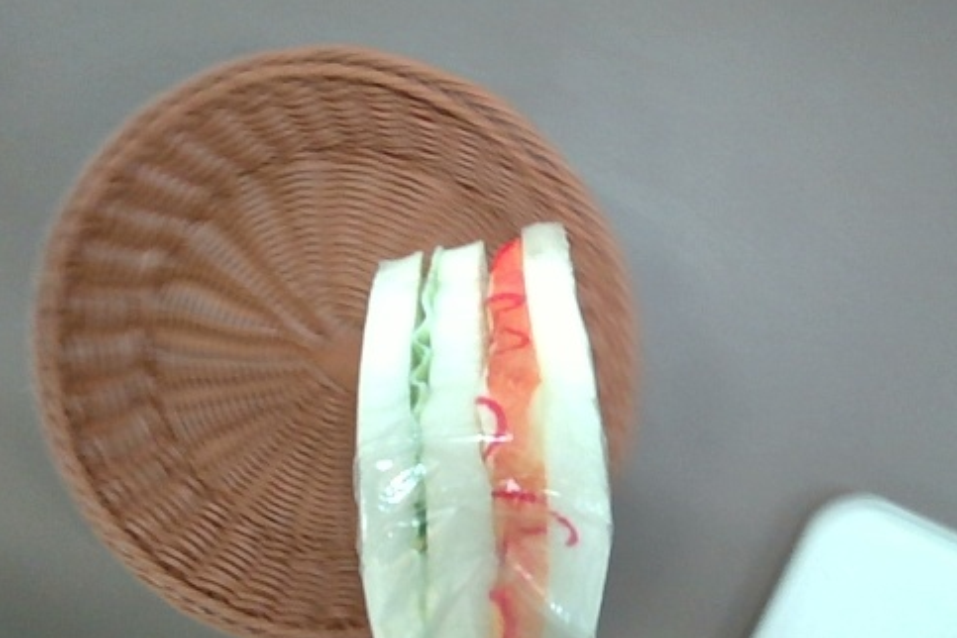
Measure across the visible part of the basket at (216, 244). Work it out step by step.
Actual size ≈ 28.9 cm
Opposite edges: (84, 511), (556, 153)
Apparent size = √((556 - 84)² + (511 - 153)²) = 592 px
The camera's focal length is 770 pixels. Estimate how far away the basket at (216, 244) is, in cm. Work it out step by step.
Distance from the camera = focal length · actual size / apparent size = 770 · 28.9 / 592 = 37.6 cm
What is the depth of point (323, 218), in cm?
40.3
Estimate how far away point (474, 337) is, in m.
0.169
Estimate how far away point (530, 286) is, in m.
0.173
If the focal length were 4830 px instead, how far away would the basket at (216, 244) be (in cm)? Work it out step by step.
Distance from the camera = focal length · actual size / apparent size = 4830 · 28.9 / 592 = 235.8 cm
